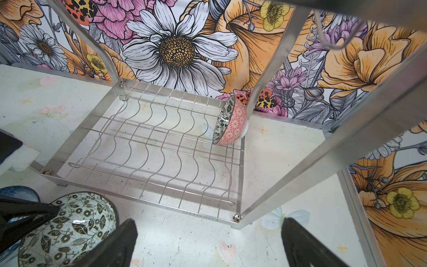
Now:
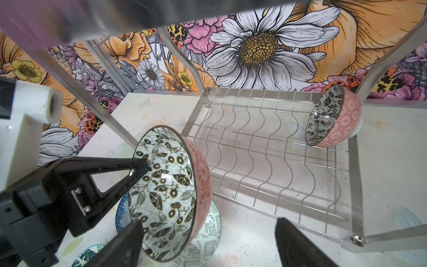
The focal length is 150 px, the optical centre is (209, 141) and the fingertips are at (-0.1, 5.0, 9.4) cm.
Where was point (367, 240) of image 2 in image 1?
[242, 216]
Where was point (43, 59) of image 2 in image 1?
out of view
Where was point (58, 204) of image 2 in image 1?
out of view
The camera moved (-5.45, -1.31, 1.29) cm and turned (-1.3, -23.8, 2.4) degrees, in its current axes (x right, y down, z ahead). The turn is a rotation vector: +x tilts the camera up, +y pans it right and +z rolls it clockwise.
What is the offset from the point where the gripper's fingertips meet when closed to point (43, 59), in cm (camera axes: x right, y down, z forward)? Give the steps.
Match in image 1: out of view, so can't triangulate
Depth: about 15.6 cm
Right of the camera: about -17.3 cm
Down from the camera: about -8.0 cm
Offset = (right, down, depth) - fingertips = (-17.3, -8.0, 15.6) - (-0.1, 5.0, 9.4) = (-17.2, -13.0, 6.2) cm
Between the fingers? no
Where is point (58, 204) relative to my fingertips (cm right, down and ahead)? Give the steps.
Match in image 1: out of view, so can't triangulate
Depth: about 13.3 cm
Right of the camera: about -13.5 cm
Down from the camera: about 5.2 cm
Offset = (right, down, depth) - fingertips = (-13.5, 5.2, 13.3) - (-0.1, 5.0, 9.4) = (-13.4, 0.2, 3.9) cm
Between the fingers? no
